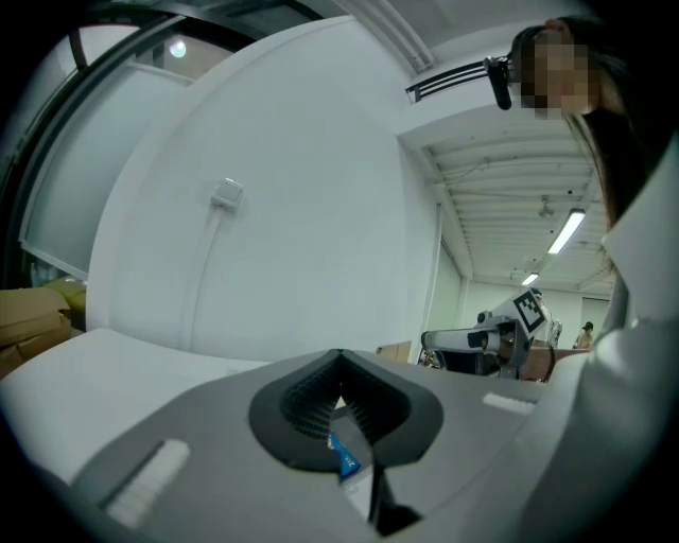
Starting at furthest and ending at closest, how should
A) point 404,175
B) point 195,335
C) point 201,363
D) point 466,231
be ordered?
point 466,231 → point 404,175 → point 195,335 → point 201,363

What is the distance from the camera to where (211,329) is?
43.2 centimetres

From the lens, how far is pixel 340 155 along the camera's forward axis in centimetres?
73.6

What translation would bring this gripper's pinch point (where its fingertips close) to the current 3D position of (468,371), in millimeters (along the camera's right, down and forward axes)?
(190, 101, 70)

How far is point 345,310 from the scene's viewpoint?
824 mm

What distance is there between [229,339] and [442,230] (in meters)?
3.040

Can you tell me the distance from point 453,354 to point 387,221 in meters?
0.983

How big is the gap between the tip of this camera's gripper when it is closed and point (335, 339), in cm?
74.7

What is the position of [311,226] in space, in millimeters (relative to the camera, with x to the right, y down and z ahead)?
(-116, -188, 665)

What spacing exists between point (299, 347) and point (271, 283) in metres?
0.312

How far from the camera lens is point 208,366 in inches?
12.98

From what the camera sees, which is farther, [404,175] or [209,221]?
[404,175]

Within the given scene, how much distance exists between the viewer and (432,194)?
173.0 cm

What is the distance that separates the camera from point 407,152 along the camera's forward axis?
1277 mm

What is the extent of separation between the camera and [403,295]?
1.257m

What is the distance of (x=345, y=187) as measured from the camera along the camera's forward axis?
0.773 meters

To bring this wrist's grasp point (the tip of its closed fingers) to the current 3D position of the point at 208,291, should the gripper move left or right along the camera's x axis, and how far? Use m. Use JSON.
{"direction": "left", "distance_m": 0.423}

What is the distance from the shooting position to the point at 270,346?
567 millimetres

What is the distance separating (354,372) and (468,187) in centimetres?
260.0

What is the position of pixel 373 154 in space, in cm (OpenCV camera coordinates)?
(23.7, -77.8, 92.1)

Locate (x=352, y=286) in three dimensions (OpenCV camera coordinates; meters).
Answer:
(0.076, 0.088, 0.851)

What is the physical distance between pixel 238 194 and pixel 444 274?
324.3cm

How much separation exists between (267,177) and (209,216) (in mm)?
255

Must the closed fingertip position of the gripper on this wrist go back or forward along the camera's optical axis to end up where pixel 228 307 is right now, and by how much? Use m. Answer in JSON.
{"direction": "forward", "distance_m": 0.361}

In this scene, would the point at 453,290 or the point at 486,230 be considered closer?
the point at 486,230

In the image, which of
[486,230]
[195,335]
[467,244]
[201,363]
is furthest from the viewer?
[467,244]
